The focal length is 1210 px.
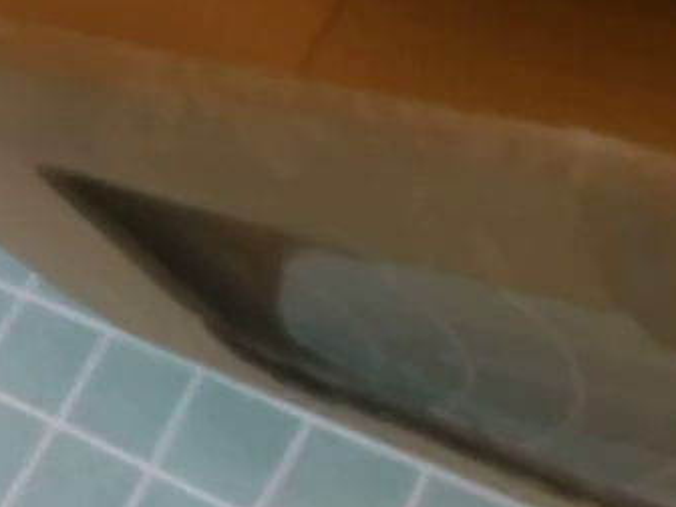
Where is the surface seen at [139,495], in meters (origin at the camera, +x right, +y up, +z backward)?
(-0.072, -0.089, -0.444)

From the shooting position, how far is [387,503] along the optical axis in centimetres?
40.8

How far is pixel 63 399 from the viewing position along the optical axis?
0.48 meters

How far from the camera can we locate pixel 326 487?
419 millimetres

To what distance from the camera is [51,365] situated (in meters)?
0.49

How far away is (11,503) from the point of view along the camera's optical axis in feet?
1.51

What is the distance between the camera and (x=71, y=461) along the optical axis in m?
0.46

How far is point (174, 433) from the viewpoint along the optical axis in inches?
17.75

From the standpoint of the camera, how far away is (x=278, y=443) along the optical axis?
433 millimetres

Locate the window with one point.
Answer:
(469, 361)
